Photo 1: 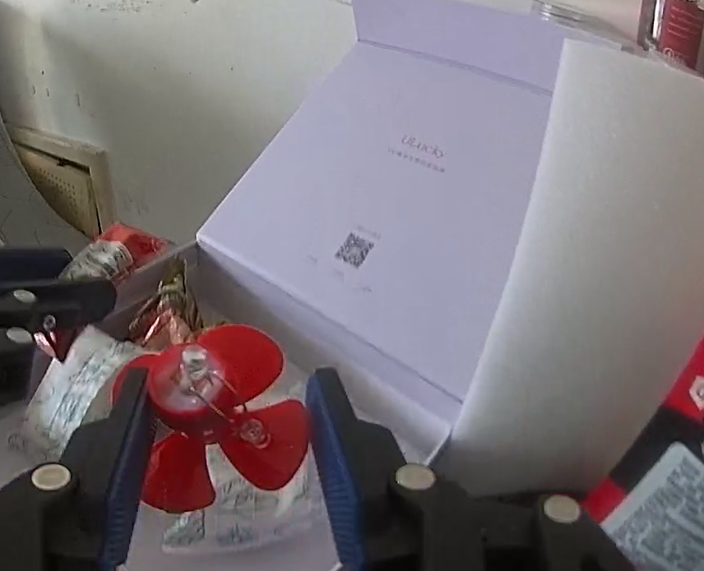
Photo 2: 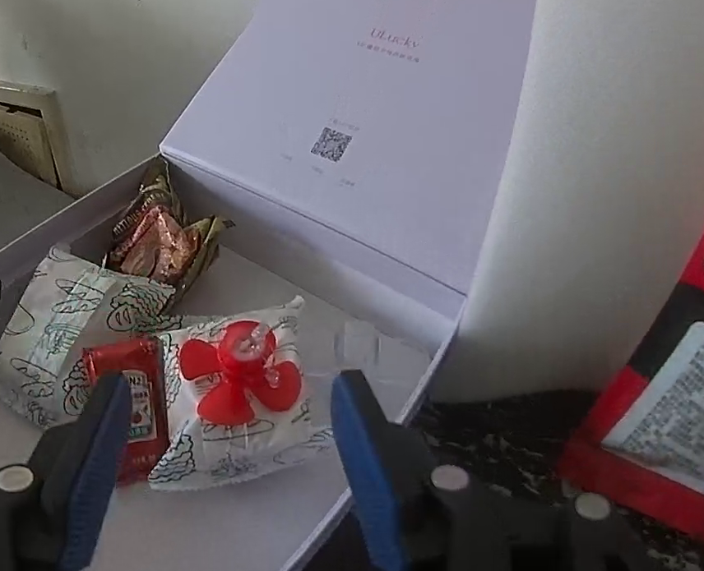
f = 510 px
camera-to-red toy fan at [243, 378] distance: 20.5 cm.
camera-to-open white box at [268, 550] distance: 20.3 cm.
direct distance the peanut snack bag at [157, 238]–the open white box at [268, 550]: 17.7 cm.
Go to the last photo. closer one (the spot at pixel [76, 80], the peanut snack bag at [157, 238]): The peanut snack bag at [157, 238].
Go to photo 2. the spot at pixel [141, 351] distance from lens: 22.8 cm.
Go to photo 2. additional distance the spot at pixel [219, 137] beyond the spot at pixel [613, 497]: 6.5 cm.
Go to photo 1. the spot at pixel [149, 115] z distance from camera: 68.2 cm.
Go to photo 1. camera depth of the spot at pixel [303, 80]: 54.5 cm.
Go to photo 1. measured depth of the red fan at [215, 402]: 10.0 cm.
